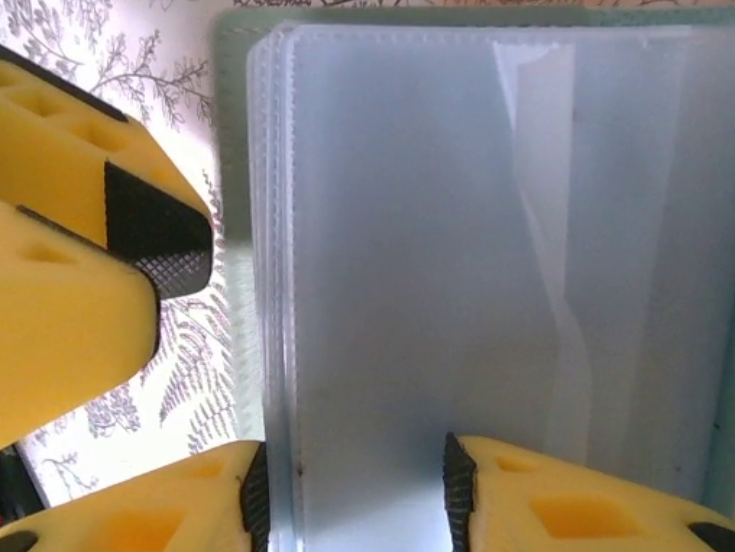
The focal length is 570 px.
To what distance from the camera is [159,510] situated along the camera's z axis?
7.0 cm

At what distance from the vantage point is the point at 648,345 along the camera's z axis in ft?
0.288

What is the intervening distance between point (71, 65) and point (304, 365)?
0.713ft

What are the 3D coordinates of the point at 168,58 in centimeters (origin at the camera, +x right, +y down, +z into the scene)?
(-6.5, -7.1, 18.0)

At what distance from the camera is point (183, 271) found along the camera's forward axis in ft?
0.340

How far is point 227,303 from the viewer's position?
172 millimetres

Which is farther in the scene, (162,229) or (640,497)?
(162,229)

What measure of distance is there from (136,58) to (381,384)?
16.5 cm

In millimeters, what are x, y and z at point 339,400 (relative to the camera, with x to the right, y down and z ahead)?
(-4, 19, 89)

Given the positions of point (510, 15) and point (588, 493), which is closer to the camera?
point (588, 493)

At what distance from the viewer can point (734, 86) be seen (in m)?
0.076

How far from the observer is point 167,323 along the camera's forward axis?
20.1 centimetres

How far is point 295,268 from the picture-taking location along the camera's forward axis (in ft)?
0.267

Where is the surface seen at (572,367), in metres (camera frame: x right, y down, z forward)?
(0.032, 0.014, 0.090)

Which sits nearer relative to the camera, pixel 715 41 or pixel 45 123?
pixel 715 41

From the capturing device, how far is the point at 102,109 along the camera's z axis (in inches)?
4.47

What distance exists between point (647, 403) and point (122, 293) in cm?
8.0

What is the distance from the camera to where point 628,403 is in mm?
91

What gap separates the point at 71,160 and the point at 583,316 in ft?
0.294

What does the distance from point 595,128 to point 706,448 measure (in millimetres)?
55

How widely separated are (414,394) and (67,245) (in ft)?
0.180
